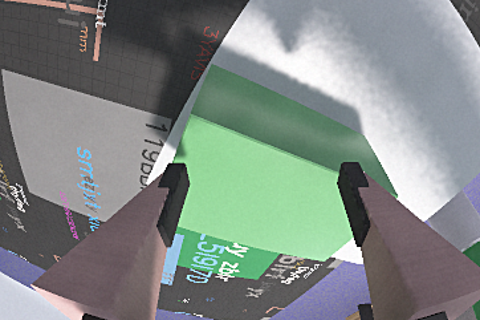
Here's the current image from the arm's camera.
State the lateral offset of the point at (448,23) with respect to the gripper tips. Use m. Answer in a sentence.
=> Lining my fingers up with the point at (448,23) takes a sideways move of 0.129 m to the right.
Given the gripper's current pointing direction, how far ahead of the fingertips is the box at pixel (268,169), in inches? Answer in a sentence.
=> The along-axis distance from the fingertips to the box at pixel (268,169) works out to 0.5 in.
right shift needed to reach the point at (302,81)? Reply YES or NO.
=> YES
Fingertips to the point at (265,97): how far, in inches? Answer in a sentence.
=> The distance separating the point at (265,97) from the fingertips is 2.4 in.
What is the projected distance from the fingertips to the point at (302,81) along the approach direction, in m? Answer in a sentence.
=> Projected onto the approach axis, the distance from the fingertips to the point at (302,81) comes to 0.078 m.
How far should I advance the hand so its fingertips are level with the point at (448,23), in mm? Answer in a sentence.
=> The point at (448,23) lies ahead of the gripper tips, along the gripper axis, by 79 mm.
